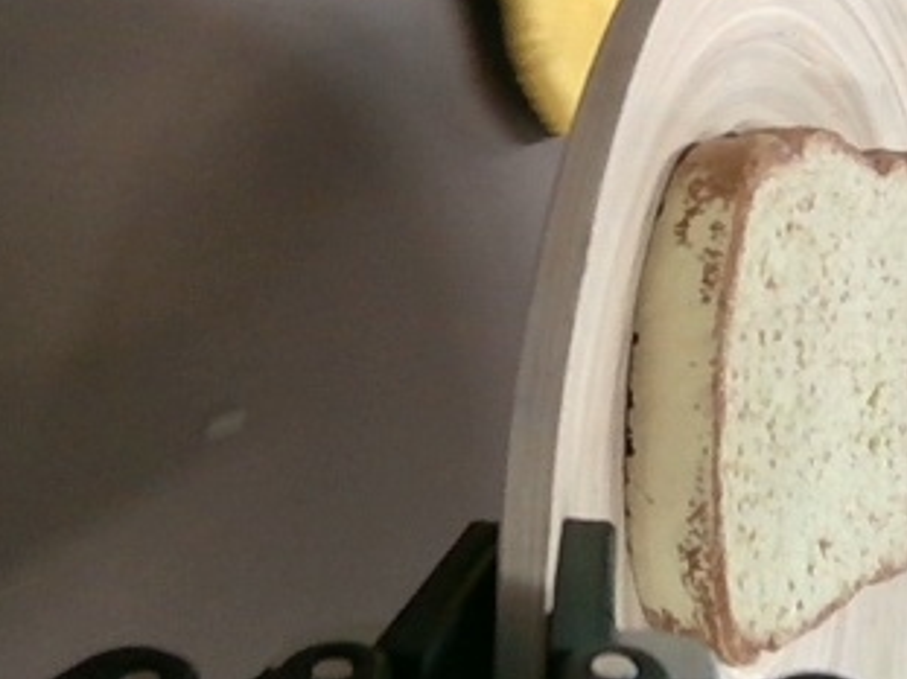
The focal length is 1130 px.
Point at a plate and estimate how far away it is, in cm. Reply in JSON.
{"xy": [794, 48], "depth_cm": 23.2}
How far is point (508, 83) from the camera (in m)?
0.378
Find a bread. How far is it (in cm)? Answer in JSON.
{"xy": [806, 362], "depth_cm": 21.6}
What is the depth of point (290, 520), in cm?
29.4
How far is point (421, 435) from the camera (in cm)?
34.1
